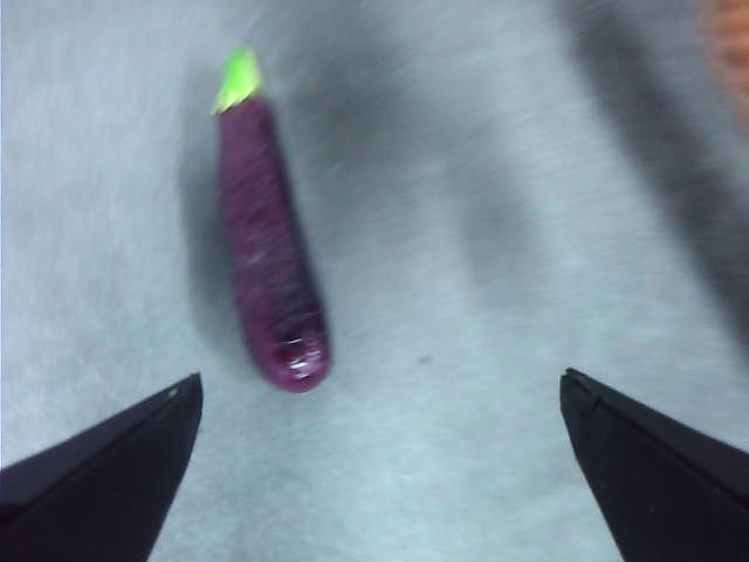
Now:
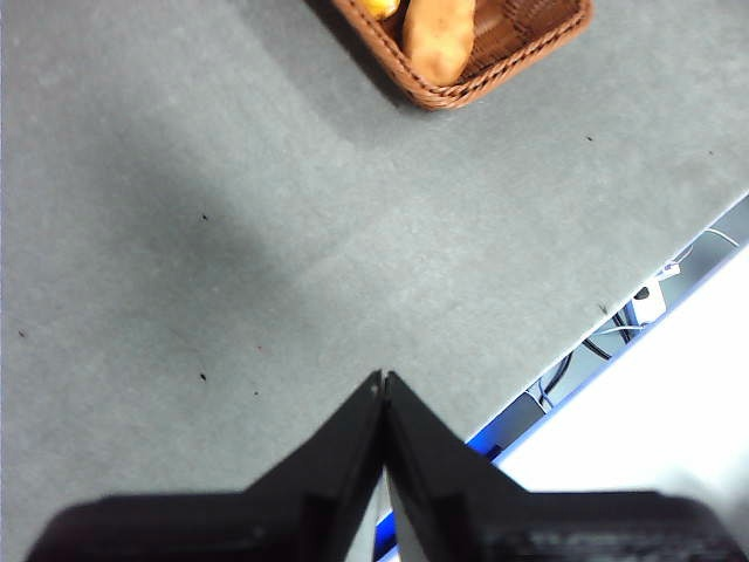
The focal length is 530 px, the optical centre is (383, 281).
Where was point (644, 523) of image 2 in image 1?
on the gripper
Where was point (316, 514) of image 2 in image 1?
on the gripper
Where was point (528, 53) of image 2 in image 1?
out of view
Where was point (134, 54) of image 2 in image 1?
[397, 75]
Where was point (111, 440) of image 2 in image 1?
out of view
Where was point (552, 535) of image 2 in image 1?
on the gripper
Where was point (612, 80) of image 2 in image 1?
out of view
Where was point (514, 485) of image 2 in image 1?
on the gripper
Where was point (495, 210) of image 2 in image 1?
out of view
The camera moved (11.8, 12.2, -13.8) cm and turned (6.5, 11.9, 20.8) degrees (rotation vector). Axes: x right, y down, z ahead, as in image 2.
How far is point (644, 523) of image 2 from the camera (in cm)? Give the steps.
Match in image 1: it moves with the camera, so can't triangulate
Estimated depth ≈ 5.3 cm
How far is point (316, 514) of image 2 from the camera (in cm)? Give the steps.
Match in image 1: it moves with the camera, so can't triangulate
Estimated depth ≈ 6.2 cm
